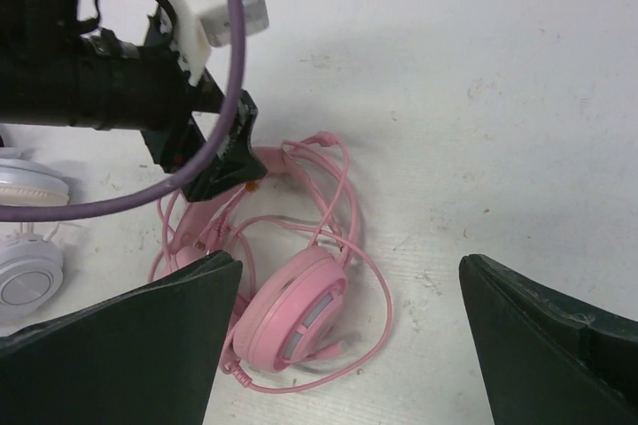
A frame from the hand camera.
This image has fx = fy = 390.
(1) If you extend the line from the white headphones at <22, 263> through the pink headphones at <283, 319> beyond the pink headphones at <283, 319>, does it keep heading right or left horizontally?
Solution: Right.
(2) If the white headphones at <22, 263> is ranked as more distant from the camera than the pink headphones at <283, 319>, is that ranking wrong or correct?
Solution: Correct.
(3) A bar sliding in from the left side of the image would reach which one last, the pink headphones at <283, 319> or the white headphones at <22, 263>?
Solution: The pink headphones.
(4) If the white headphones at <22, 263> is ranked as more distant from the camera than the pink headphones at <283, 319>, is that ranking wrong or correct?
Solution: Correct.
